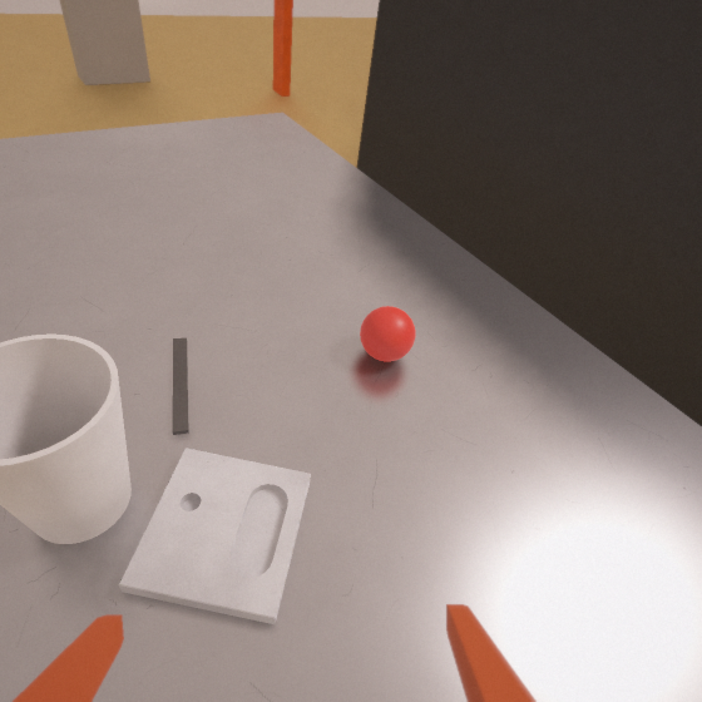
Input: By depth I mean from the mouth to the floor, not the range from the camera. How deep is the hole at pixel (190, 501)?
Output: 0.7 centimetres.
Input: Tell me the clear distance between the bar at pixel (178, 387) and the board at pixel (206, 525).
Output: 1.7 centimetres.
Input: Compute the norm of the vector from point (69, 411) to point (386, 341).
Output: 20.5 centimetres.
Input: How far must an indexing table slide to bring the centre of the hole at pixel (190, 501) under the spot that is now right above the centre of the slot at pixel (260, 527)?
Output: 4.2 centimetres.
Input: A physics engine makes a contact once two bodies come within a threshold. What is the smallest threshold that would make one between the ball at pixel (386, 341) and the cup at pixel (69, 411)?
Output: 17.6 centimetres.
